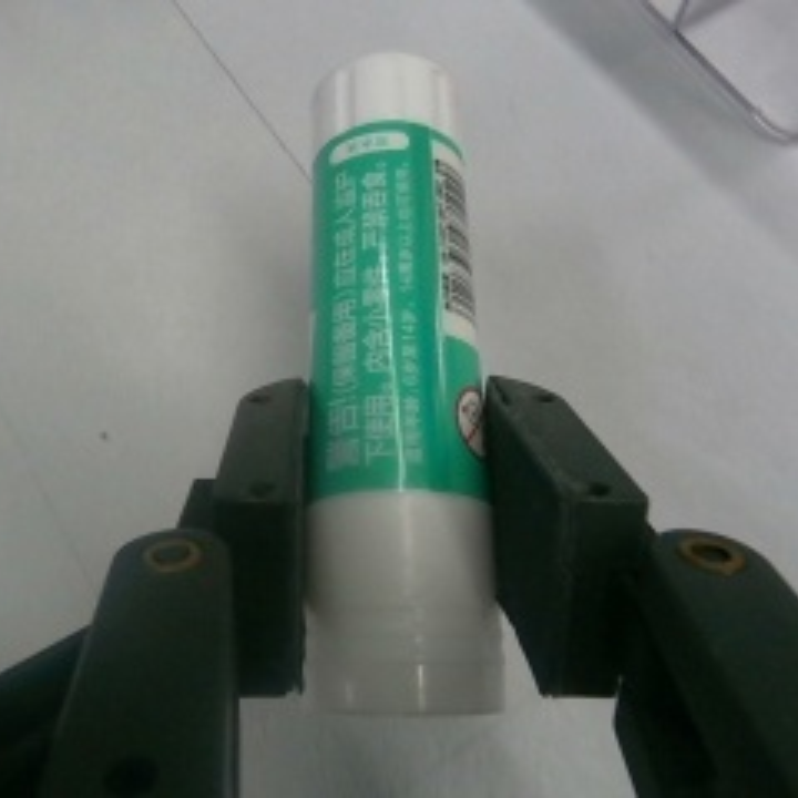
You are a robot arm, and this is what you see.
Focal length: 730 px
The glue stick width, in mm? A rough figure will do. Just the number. 21
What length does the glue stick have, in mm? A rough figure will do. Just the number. 83
